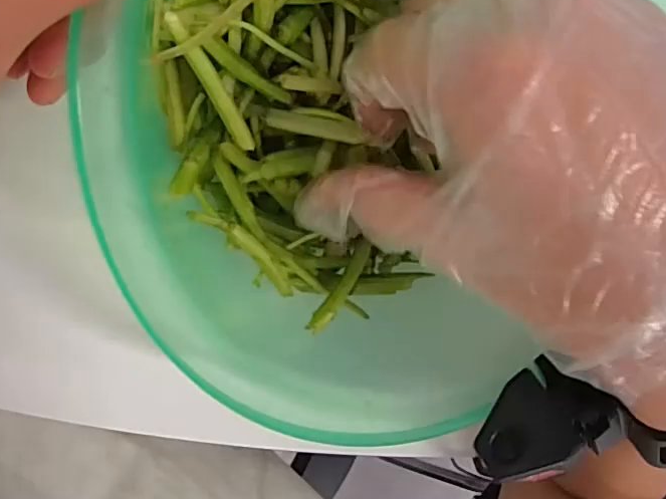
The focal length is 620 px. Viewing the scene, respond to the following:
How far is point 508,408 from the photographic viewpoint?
0.19 metres

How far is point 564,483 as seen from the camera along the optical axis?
0.30 m

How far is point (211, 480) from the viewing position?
27.3cm

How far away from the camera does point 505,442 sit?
185mm
